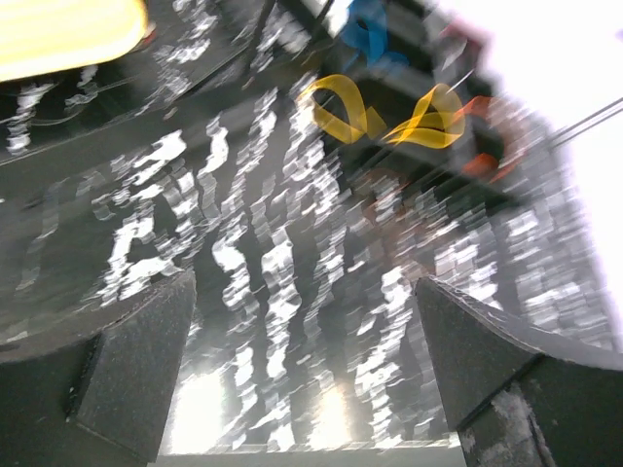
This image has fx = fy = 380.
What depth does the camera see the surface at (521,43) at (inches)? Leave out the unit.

29.3

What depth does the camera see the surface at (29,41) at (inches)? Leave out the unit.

12.7

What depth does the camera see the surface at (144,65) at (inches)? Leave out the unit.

16.8

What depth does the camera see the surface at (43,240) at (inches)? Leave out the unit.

12.5

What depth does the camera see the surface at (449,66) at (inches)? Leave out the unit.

24.8

